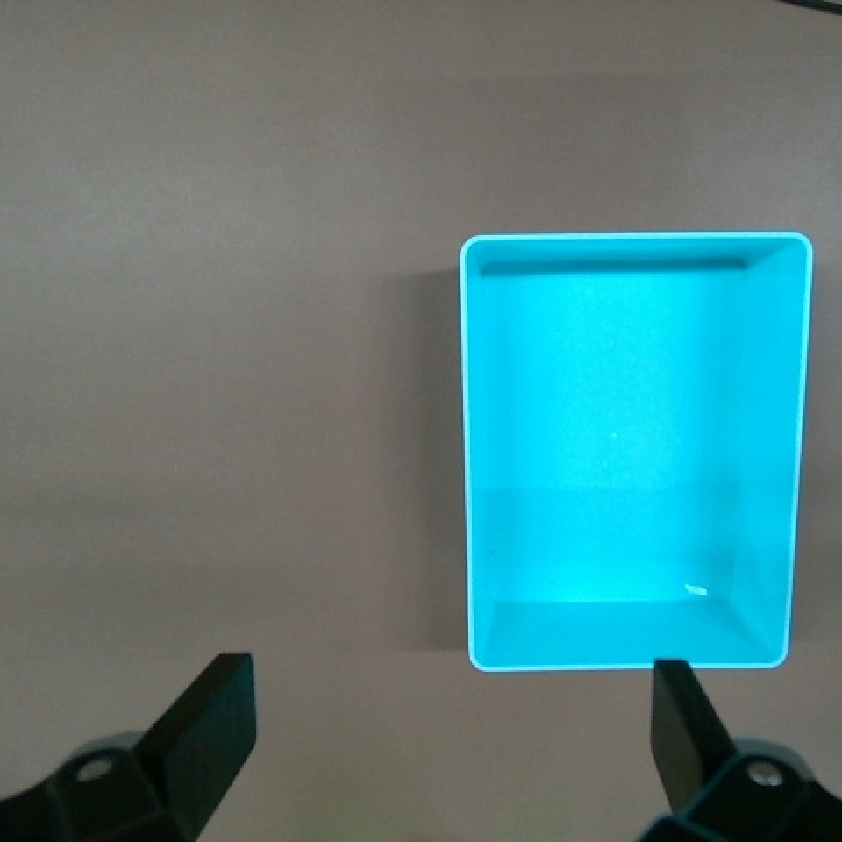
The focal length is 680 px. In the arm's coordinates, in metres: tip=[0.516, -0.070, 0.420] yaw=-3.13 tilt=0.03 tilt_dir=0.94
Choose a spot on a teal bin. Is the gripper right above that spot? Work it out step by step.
Teal bin: at (634, 363)
Going straight down, the gripper lands at: (496, 425)
Offset right in the picture ~ 0.114 m
Offset up in the picture ~ 0.051 m
Picture right, in the arm's axes = (cos(yaw), sin(yaw)) = (cos(-3.13), sin(-3.13)) = (-1.000, -0.012)
Picture up, in the arm's axes = (-sin(yaw), cos(yaw)) = (0.012, -1.000)
Move = offset right * picture right + offset up * picture up = 0.114 * (-1.000, -0.012) + 0.051 * (0.012, -1.000) = (-0.113, -0.052) m
Target = tip + move = (0.516, -0.070) + (-0.113, -0.052) = (0.403, -0.122) m
Length of the move = sqrt((-0.113)**2 + (-0.052)**2) = 0.124 m
Lined up (within 0.02 m)? 0.124 >= 0.02, so no
